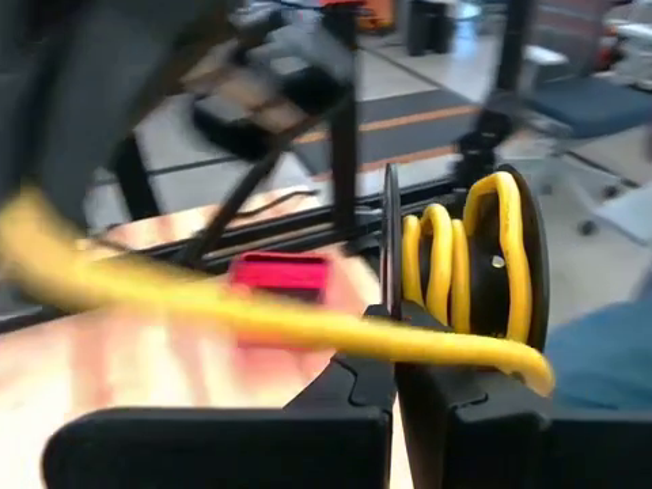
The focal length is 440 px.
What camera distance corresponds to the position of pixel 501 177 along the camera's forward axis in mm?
112

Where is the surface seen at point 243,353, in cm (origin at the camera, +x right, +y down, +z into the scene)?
(-8.9, 12.0, 48.7)

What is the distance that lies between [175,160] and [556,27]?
1.997 metres

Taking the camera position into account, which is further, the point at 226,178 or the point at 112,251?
the point at 226,178

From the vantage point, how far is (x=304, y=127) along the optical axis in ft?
0.553

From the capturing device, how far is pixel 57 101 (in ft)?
0.246

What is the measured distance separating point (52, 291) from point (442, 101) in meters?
3.407

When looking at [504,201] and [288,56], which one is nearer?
[504,201]

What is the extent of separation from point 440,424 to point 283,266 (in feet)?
1.602

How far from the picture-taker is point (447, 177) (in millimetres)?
745

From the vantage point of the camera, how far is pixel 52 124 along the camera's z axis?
7.3cm

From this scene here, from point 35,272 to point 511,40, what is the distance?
690 mm

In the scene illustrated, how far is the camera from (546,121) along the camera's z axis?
5.567 ft

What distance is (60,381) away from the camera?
46.6 centimetres

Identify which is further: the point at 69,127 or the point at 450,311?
the point at 450,311

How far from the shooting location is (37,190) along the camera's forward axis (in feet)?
0.226

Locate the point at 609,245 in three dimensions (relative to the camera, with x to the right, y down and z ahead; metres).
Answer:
(1.186, 0.003, 1.766)

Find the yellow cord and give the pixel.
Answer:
(390,334)
